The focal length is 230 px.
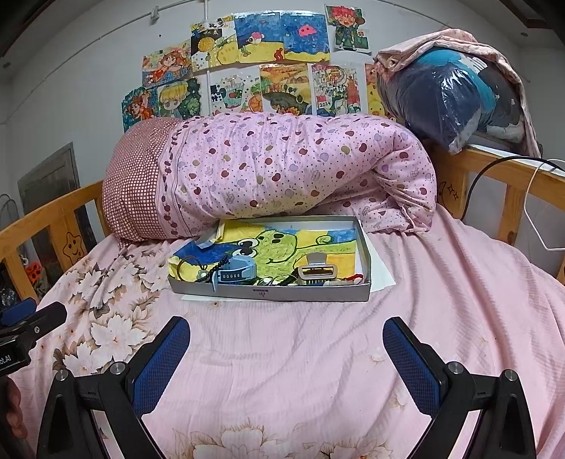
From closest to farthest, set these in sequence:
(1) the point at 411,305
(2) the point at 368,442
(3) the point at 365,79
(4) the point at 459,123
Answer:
(2) the point at 368,442 < (1) the point at 411,305 < (4) the point at 459,123 < (3) the point at 365,79

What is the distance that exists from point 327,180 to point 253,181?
163mm

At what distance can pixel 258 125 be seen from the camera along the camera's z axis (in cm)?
58.4

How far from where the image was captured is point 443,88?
37.7cm

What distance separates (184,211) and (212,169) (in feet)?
0.40

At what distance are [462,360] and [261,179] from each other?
0.49m

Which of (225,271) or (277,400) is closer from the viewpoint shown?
(277,400)

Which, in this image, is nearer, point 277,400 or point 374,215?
point 277,400

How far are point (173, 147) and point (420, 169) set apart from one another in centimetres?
61.9

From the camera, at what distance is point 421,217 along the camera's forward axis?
462mm

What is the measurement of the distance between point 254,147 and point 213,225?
8.63 inches

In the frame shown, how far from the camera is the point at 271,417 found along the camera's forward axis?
0.17 m

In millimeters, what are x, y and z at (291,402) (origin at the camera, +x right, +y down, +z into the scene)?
(9, 173, 185)

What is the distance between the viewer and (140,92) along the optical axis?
38.03 inches

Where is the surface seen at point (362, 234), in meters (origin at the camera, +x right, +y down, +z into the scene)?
(0.160, 0.008, 0.449)

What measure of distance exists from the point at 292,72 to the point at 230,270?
3.772 feet

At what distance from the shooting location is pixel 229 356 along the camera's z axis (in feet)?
0.83

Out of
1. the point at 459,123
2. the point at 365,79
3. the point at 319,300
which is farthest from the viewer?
the point at 365,79

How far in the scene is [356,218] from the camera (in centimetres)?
55.2

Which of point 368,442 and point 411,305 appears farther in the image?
point 411,305

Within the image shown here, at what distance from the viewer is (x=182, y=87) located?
39.49 inches

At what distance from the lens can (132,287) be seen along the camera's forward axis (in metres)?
0.40

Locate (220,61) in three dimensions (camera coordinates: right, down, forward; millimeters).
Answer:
(-328, -908, 969)
